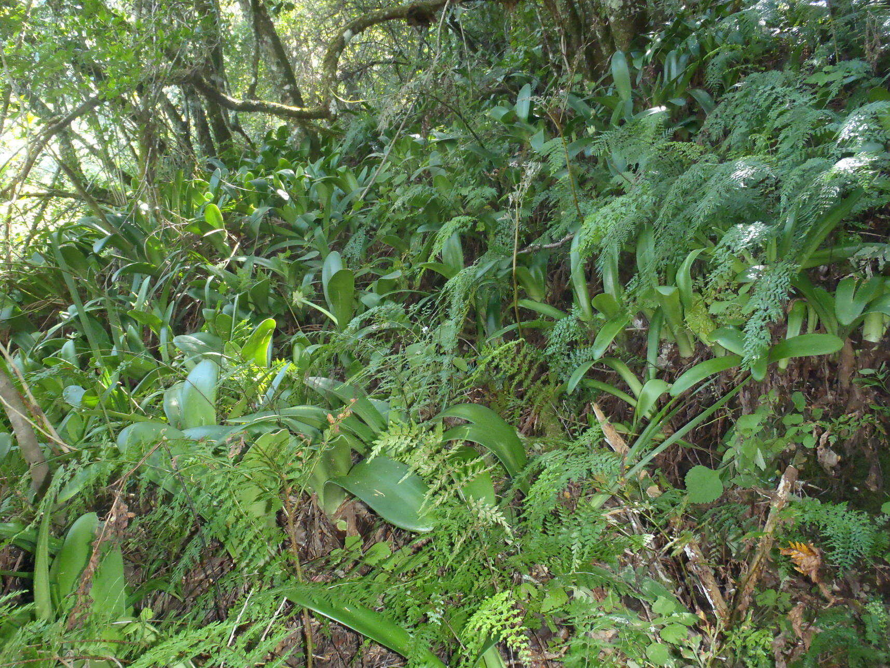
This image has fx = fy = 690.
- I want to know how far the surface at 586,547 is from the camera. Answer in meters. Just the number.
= 1.425
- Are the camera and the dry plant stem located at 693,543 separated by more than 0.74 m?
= yes
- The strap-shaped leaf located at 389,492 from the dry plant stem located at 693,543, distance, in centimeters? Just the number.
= 72.0
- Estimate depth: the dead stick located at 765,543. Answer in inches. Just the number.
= 61.2
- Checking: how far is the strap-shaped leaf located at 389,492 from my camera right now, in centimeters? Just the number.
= 164.3
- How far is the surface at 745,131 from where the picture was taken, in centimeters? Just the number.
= 236.2
